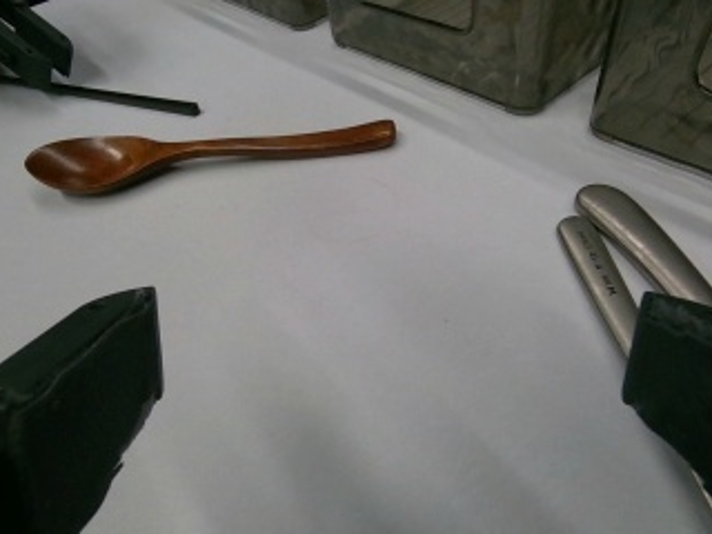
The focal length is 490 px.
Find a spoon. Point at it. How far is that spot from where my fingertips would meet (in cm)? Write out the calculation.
Where the fingertips would meet: at (380, 295), depth ≈ 11.2 cm
Spoon: at (87, 165), depth ≈ 23.6 cm
Forward = object depth − fingertip depth = 23.6 − 11.2 = 12.4 cm
Right of the fingertips ≈ -13.3 cm
Down from the fingertips ≈ -5.6 cm
Total distance = √(forward² + right² + down²) = √(12.4² + (-13.3)² + (-5.6)²) = 19.0 cm
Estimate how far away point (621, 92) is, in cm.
18.7
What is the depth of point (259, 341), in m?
0.167
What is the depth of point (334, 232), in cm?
19.6
